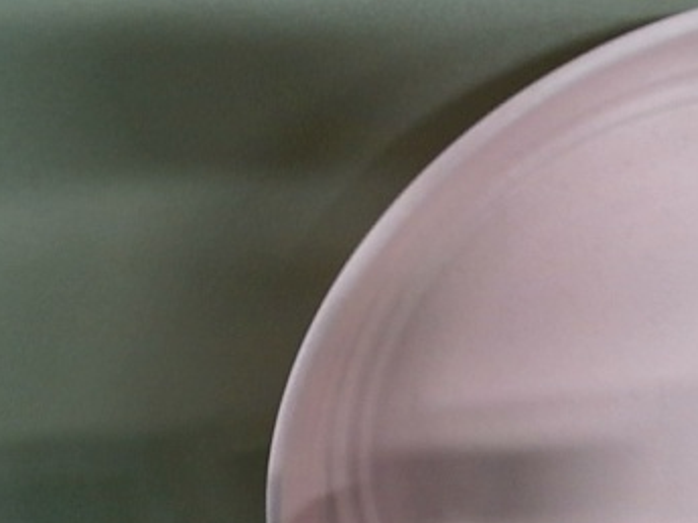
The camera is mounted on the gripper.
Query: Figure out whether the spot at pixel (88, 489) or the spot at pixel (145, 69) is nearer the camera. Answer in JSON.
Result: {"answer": "spot at pixel (145, 69)"}
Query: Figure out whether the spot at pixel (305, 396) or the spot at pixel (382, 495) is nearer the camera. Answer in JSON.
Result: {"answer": "spot at pixel (305, 396)"}
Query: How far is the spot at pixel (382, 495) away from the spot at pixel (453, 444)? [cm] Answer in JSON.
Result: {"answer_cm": 1.9}
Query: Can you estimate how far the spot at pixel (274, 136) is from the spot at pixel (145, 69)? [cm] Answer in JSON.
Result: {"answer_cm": 2.6}
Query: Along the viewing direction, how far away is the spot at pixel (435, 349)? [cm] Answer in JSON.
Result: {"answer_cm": 15.7}
